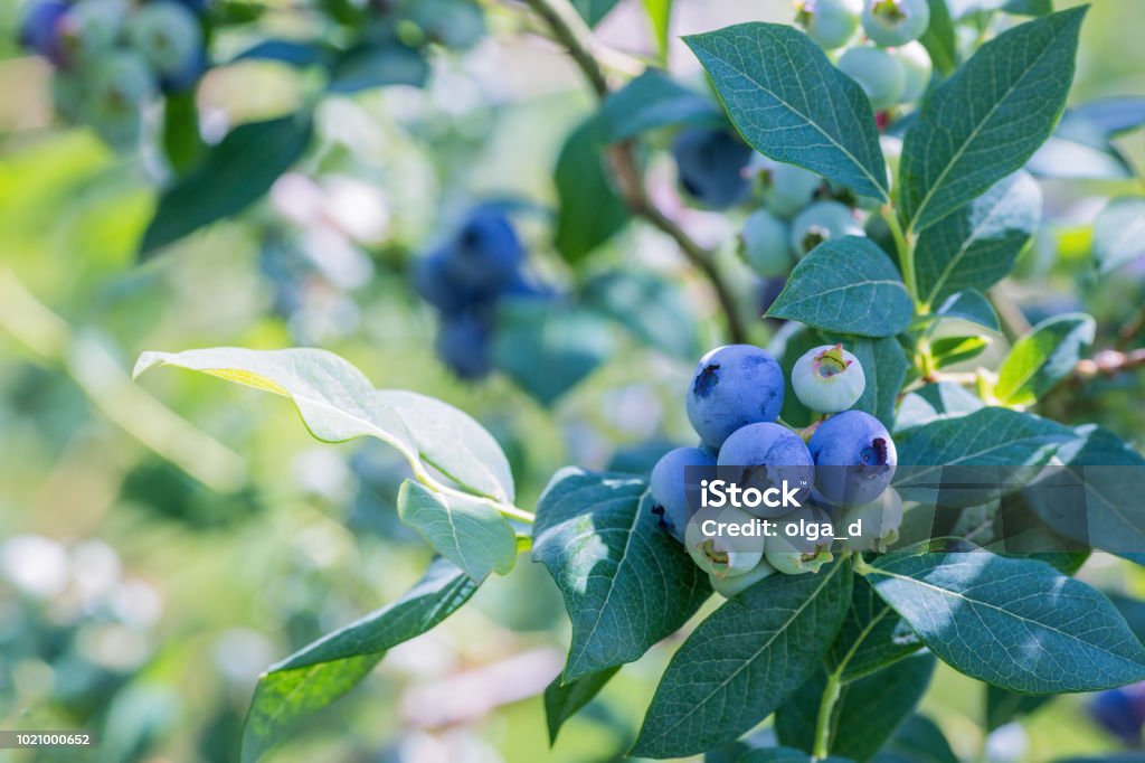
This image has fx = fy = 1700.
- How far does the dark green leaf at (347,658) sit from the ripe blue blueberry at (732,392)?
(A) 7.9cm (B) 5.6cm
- (A) 7.9cm
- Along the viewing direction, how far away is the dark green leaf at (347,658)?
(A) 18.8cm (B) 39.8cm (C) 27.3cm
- (C) 27.3cm
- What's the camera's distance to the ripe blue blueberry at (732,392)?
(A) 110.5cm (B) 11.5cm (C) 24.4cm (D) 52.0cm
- (C) 24.4cm
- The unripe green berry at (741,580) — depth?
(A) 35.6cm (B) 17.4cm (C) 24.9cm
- (C) 24.9cm
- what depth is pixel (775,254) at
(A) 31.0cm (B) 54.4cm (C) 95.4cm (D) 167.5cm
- (A) 31.0cm
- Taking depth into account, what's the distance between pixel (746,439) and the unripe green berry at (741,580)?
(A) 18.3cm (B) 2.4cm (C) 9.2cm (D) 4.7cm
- (B) 2.4cm
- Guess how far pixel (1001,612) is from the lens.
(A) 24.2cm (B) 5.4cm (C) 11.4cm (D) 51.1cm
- (A) 24.2cm
